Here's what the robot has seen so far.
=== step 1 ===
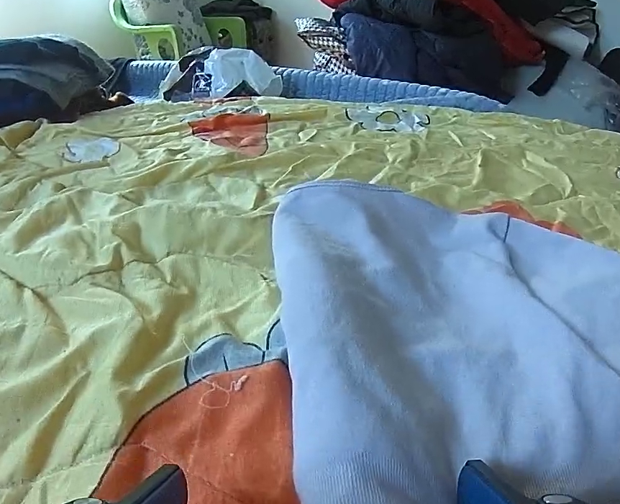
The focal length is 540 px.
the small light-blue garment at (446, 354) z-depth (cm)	19.1
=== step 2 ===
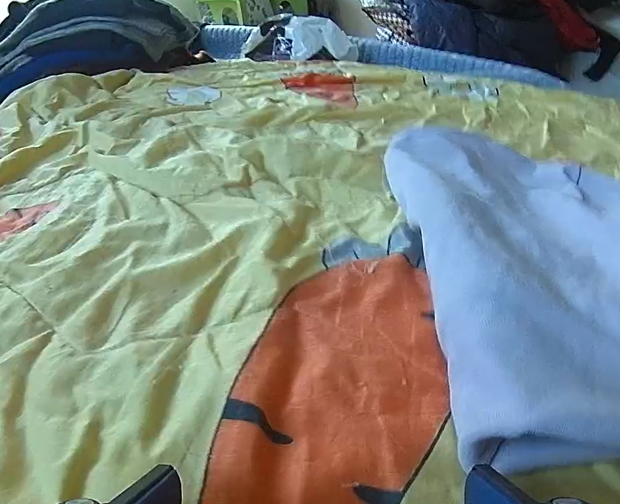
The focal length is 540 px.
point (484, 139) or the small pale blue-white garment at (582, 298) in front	small pale blue-white garment at (582, 298)
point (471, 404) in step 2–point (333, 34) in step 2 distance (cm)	79.1
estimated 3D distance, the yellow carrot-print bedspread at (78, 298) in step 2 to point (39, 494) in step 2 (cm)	11.3
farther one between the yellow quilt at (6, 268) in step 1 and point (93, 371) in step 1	yellow quilt at (6, 268) in step 1
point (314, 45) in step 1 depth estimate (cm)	159.2
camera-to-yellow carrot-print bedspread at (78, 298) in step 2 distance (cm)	24.5
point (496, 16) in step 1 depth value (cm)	143.2
